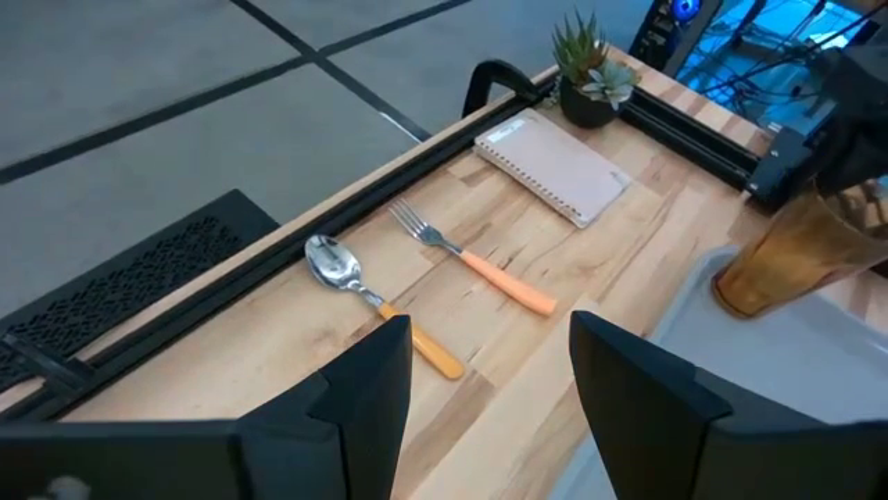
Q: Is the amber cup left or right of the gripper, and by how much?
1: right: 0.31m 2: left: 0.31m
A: 1
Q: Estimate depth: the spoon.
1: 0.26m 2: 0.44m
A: 2
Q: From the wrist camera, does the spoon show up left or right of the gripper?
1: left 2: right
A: 1
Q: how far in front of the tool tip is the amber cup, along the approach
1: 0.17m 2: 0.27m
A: 2
